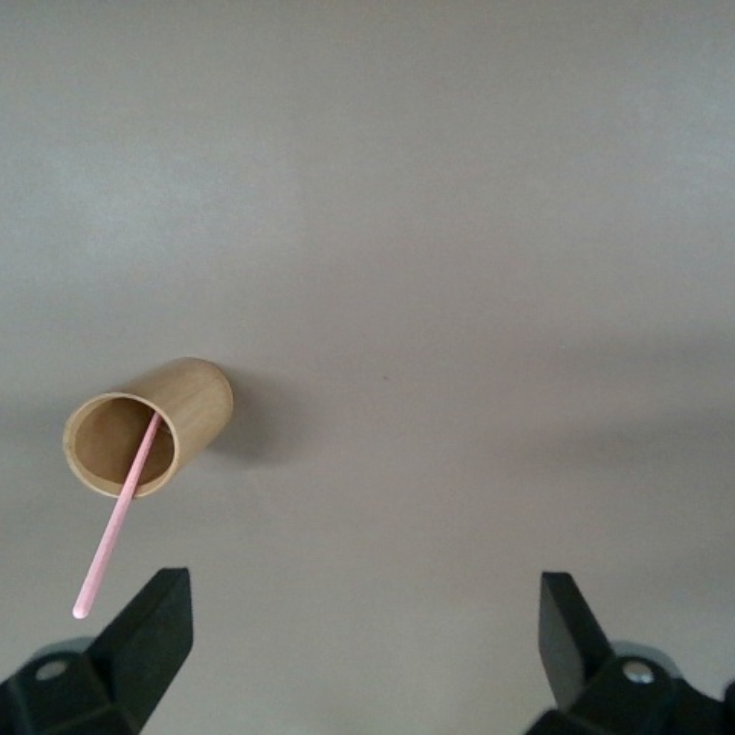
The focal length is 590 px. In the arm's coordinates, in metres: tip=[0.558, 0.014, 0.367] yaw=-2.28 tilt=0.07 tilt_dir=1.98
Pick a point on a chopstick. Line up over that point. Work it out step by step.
Chopstick: pixel (118, 521)
Where the gripper would land: (406, 364)
Error right in the image ~ -0.194 m
Error up in the image ~ -0.081 m
Image right, in the arm's axes = (cos(yaw), sin(yaw)) = (cos(-2.28), sin(-2.28)) = (-0.651, -0.759)
Image up, in the arm's axes = (-sin(yaw), cos(yaw)) = (0.759, -0.651)
Move = error right * image right + error up * image up = -0.194 * (-0.651, -0.759) + (-0.081) * (0.759, -0.651) = (0.065, 0.200) m
New position = tip + move = (0.558, 0.014) + (0.065, 0.200) = (0.623, 0.214) m
Distance to move = sqrt(0.065**2 + 0.200**2) = 0.210 m
Lined up already (within 0.02 m)? 0.210 >= 0.02, so no
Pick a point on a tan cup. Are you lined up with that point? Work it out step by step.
Tan cup: pixel (190, 401)
Where the gripper would land: (406, 364)
Error right in the image ~ -0.165 m
Error up in the image ~ -0.014 m
Image right, in the arm's axes = (cos(yaw), sin(yaw)) = (cos(-2.28), sin(-2.28)) = (-0.651, -0.759)
Image up, in the arm's axes = (-sin(yaw), cos(yaw)) = (0.759, -0.651)
Move = error right * image right + error up * image up = -0.165 * (-0.651, -0.759) + (-0.014) * (0.759, -0.651) = (0.097, 0.134) m
New position = tip + move = (0.558, 0.014) + (0.097, 0.134) = (0.655, 0.148) m
Distance to move = sqrt(0.097**2 + 0.134**2) = 0.165 m
Lined up (within 0.02 m)? 0.165 >= 0.02, so no
